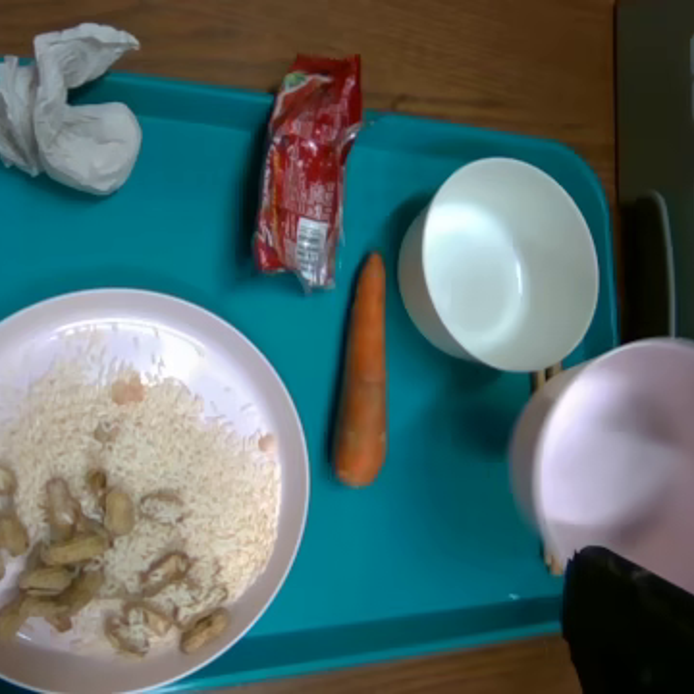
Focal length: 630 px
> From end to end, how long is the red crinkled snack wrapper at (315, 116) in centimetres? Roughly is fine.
12
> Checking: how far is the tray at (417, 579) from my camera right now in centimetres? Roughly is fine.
36
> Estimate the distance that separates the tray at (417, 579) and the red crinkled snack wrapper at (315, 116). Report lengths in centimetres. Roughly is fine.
27
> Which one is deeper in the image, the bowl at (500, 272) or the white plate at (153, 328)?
bowl
